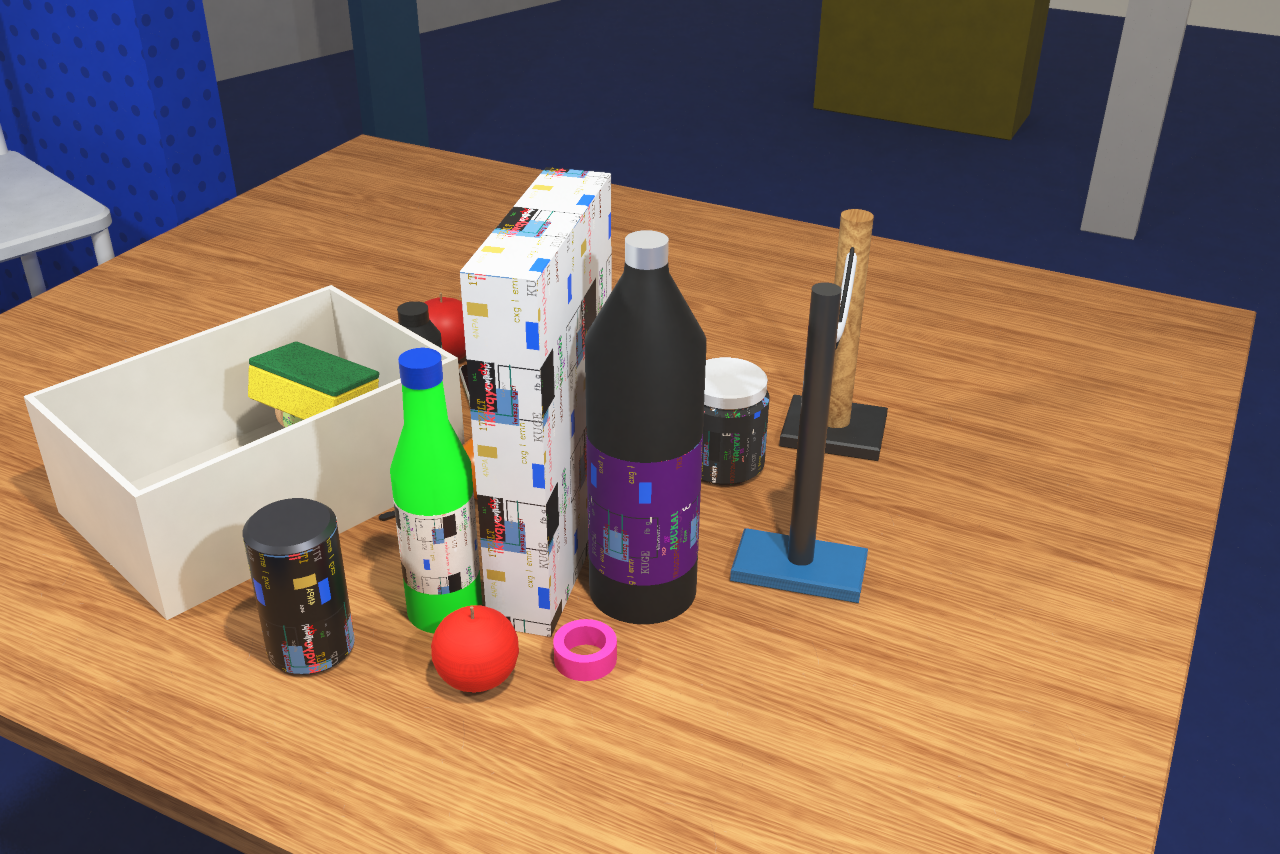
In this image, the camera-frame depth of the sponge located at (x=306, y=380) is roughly 43.0 inches.
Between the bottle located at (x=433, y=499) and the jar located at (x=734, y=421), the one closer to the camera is the bottle.
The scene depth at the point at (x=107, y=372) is 42.9 inches.
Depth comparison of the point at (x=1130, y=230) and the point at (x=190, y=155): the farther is the point at (x=1130, y=230).
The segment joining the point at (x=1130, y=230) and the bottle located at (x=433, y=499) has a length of 103.0 inches.
